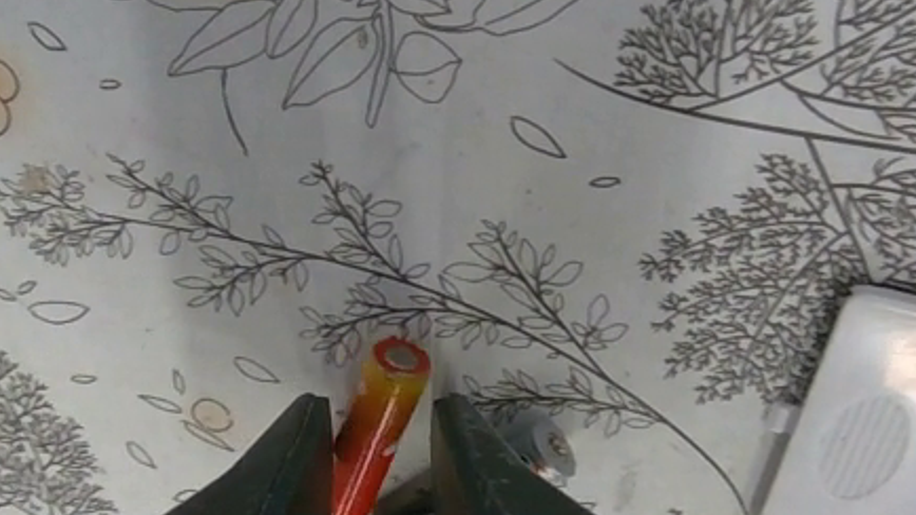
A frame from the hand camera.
(1) How far left/right must the TCP travel to sit in line with the orange cylinder at <393, 376>?
Solution: 2 mm to the right
